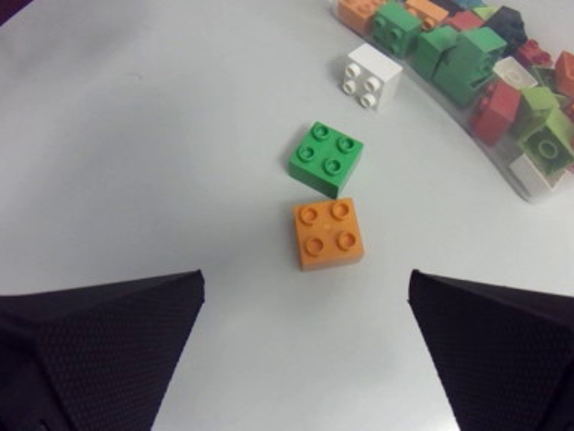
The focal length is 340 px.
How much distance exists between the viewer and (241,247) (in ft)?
0.618

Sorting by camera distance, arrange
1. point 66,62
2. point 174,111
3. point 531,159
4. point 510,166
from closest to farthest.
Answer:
1. point 531,159
2. point 510,166
3. point 174,111
4. point 66,62

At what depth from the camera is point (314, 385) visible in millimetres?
161

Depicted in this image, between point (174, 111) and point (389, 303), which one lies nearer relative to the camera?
point (389, 303)

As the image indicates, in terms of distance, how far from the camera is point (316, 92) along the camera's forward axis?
0.733 feet

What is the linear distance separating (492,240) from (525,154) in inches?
2.22

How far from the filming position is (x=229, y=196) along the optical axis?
0.199 meters

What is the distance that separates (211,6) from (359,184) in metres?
0.220

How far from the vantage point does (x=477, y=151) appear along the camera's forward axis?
0.663 ft

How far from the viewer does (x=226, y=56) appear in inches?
9.47

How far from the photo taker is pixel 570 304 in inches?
1.87

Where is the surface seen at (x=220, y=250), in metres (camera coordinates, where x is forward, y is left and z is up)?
(0.189, 0.037, -0.020)

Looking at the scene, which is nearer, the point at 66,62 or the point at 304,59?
the point at 304,59

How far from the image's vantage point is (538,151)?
0.506 feet

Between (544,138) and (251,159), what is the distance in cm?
17.5

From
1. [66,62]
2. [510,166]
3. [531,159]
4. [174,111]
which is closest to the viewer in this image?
[531,159]

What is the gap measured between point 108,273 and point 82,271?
2.1 cm

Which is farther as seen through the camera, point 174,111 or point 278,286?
point 174,111

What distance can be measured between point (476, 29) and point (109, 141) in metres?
0.248

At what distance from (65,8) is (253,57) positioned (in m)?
0.300

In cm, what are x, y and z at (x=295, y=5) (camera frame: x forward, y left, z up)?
(26.1, -0.5, 18.6)

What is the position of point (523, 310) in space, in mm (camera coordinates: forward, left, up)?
(50, -43, -18)

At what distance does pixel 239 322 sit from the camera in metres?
0.174
